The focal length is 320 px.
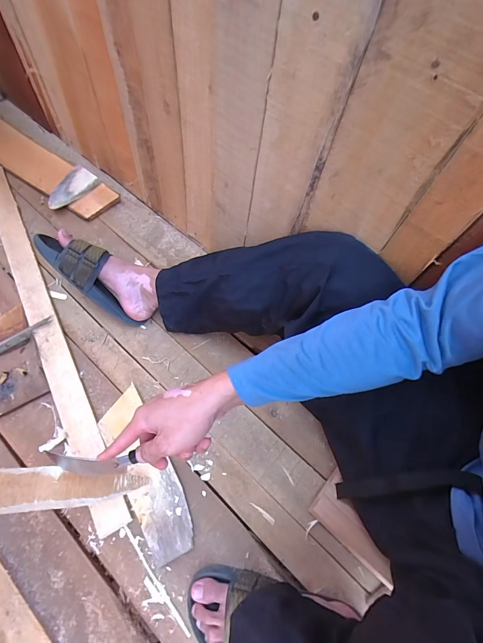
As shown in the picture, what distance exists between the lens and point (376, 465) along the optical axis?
44.6 cm

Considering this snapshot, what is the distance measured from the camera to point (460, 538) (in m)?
0.34

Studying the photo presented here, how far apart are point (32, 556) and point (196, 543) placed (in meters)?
0.26

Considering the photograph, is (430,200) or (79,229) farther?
(79,229)

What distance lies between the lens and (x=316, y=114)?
376 millimetres

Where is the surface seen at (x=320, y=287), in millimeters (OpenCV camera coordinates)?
(102, -44, 417)

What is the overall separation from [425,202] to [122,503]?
613mm

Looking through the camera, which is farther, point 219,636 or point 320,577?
point 320,577

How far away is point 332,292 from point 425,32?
0.835 ft

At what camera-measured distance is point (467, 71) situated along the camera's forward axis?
0.27m

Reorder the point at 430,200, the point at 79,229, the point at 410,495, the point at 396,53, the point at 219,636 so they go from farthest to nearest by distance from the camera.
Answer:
the point at 79,229 → the point at 219,636 → the point at 410,495 → the point at 430,200 → the point at 396,53

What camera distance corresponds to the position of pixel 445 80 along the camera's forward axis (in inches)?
11.02

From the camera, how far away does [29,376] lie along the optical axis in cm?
59.4

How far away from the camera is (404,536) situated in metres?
0.39

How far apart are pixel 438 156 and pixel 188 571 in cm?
65.1

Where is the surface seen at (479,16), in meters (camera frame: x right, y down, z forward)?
(0.177, -0.227, 0.242)

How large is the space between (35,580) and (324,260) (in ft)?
2.10

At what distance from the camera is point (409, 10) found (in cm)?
26.7

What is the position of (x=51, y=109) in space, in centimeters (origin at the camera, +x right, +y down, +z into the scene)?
(-55.3, -61.8, 89.4)

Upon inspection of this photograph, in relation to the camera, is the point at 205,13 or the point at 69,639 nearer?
the point at 205,13

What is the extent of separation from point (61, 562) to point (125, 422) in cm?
22.2

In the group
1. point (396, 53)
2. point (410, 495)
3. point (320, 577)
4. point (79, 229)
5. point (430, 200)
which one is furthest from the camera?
point (79, 229)

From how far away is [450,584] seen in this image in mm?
319
